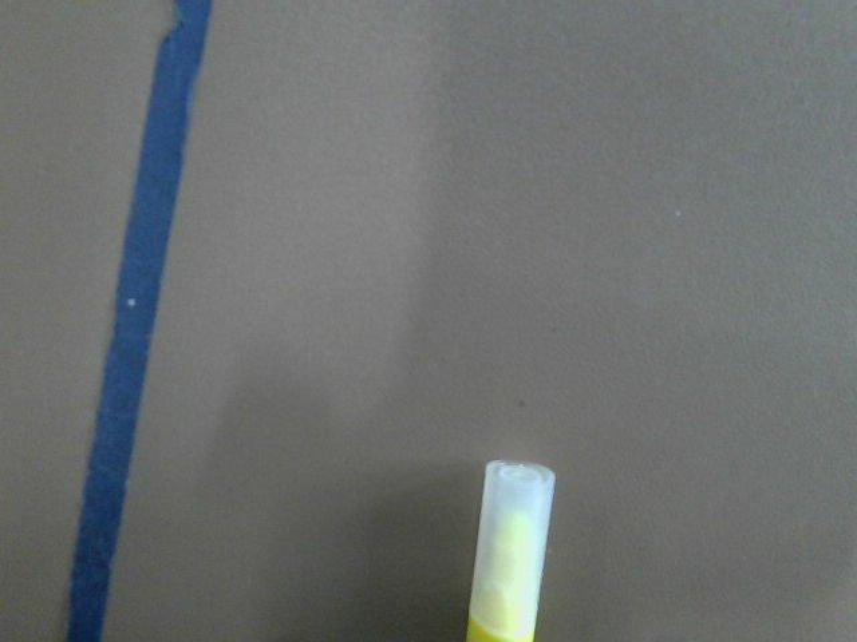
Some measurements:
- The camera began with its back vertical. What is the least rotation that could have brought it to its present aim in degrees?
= 83
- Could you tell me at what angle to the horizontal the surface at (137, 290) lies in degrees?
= 0
